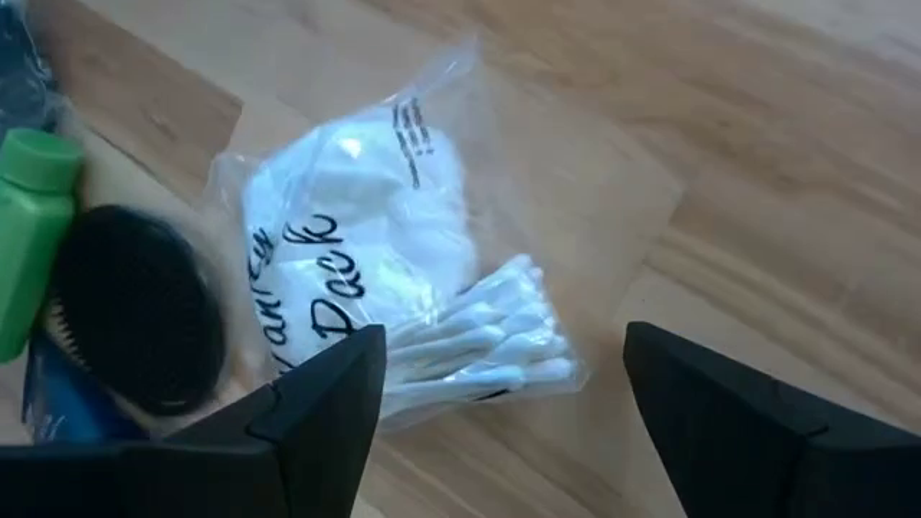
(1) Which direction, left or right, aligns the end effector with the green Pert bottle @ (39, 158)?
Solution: Going by the photo, left.
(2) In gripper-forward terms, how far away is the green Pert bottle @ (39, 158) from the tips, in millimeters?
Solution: It's 82 mm.
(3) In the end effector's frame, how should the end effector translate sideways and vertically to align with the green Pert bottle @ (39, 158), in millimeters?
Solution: The gripper should go 174 mm left and 29 mm up.
